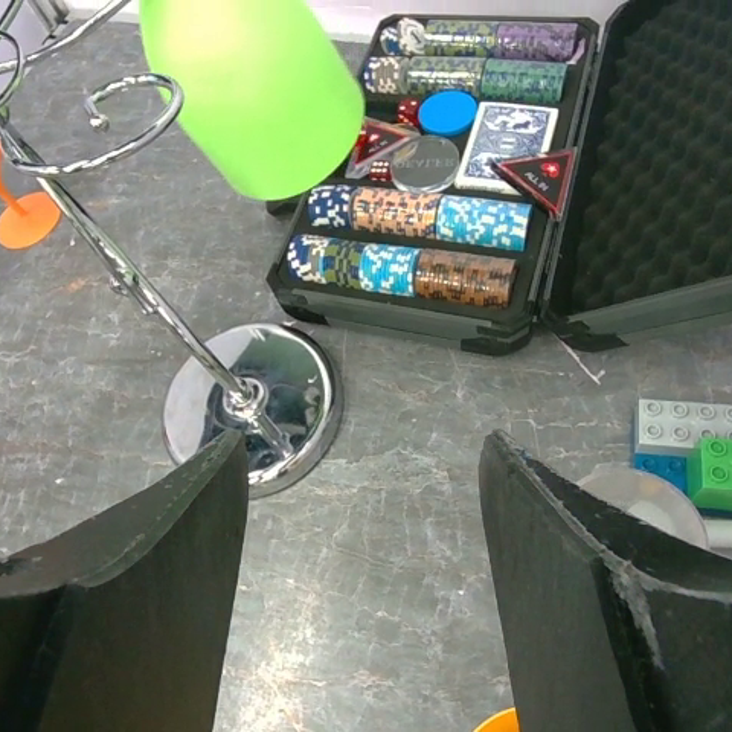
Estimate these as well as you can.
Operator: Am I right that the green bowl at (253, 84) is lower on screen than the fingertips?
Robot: No.
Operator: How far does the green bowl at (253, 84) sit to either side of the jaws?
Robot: Left 4.7 cm.
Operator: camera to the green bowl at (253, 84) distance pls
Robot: 27.5 cm.
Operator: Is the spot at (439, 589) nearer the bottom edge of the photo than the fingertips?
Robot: Yes.
